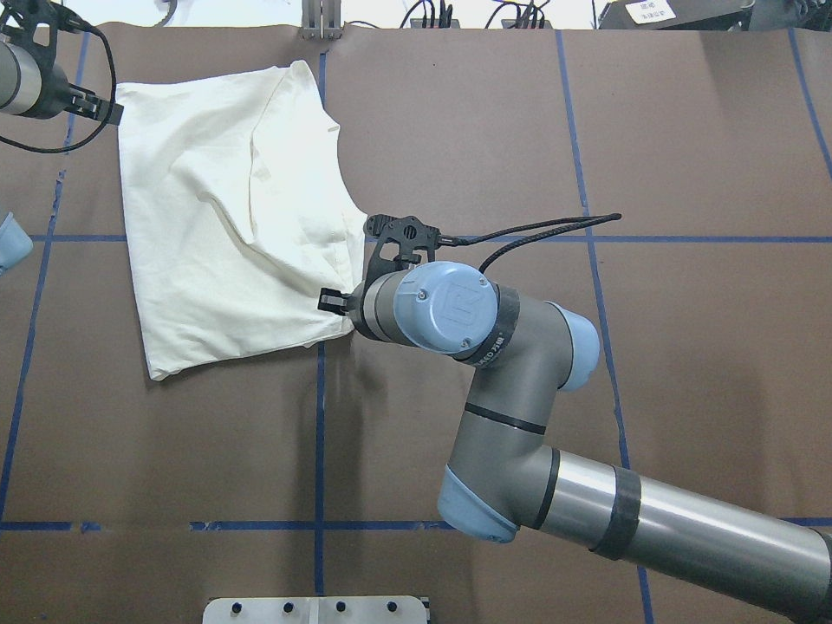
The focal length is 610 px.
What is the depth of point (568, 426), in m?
0.801
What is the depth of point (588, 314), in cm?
85.7
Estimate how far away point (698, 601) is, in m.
0.731
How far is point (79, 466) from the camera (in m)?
0.780
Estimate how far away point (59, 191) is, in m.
0.925
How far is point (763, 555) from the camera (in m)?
0.483
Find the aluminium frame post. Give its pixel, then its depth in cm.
(320, 19), 99.0 cm
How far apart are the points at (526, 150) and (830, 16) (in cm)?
70.2
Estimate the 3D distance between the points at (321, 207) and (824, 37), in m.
0.925
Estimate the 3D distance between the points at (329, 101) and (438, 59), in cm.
20.7
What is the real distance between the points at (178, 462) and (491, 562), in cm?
41.2
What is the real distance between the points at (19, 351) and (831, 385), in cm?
111.0
